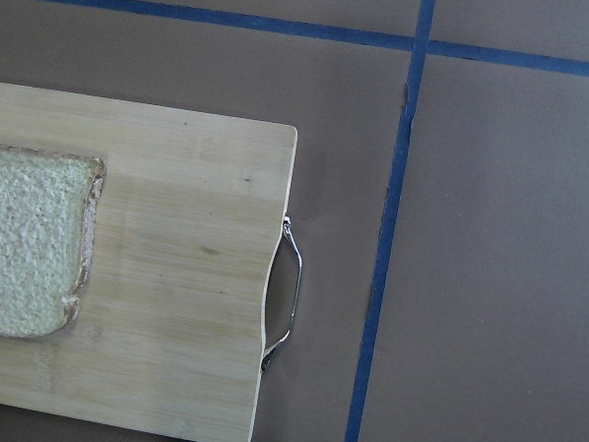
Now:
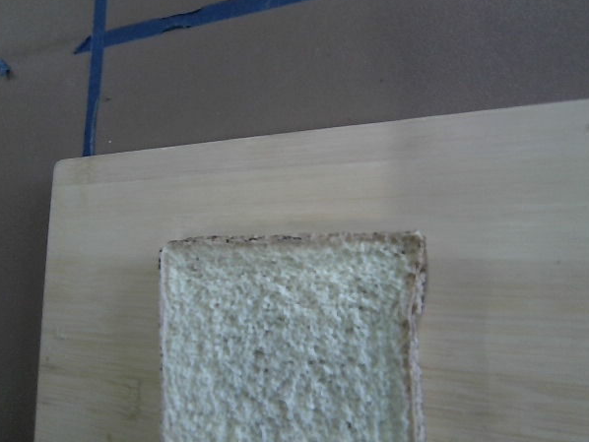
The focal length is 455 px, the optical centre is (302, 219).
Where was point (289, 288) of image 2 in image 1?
[29, 177]
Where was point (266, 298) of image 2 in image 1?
[16, 180]
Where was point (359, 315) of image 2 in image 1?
[64, 194]
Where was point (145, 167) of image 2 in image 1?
out of view
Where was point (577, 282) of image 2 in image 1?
[167, 192]
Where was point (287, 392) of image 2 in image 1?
[22, 229]
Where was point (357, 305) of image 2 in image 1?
[63, 189]
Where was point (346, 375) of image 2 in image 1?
[54, 222]
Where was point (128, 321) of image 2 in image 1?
out of view
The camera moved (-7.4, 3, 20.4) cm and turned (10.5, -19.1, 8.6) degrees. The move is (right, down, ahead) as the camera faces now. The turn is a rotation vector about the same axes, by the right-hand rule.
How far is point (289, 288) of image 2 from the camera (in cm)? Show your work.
Same point in image 1: (29, 177)
Lens distortion: small
With the camera's turn undone = (29, 177) rotated by (-10.5, 19.1, -8.6) degrees = (208, 287)
Shift in x = 208 − 289 = -81 px
Pixels from centre = 208 − 302 = -94 px
Depth = (focal length × move right − pixels from centre × move ahead) ÷ shift = (455 × (-7.4) − (-94) × 20.4) ÷ (-81) = (-3367 − (-1917.6)) ÷ (-81) = -1449.4 ÷ (-81) = 17.9 cm
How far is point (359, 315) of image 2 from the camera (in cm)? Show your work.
Same point in image 1: (64, 194)
Lens distortion: small
With the camera's turn undone = (64, 194) rotated by (-10.5, 19.1, -8.6) degrees = (237, 298)
Shift in x = 237 − 359 = -122 px
Pixels from centre = 237 − 302 = -65 px
Depth = (focal length × move right − pixels from centre × move ahead) ÷ shift = (455 × (-7.4) − (-65) × 20.4) ÷ (-122) = (-3367 − (-1326)) ÷ (-122) = -2041 ÷ (-122) = 16.7 cm
